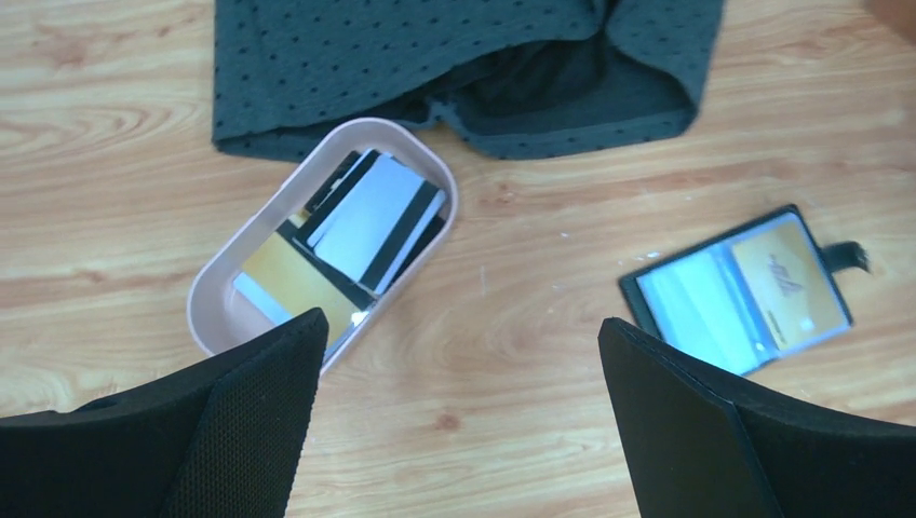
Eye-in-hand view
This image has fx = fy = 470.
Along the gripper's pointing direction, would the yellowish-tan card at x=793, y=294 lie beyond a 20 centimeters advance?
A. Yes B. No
B. No
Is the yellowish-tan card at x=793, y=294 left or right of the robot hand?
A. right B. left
A. right
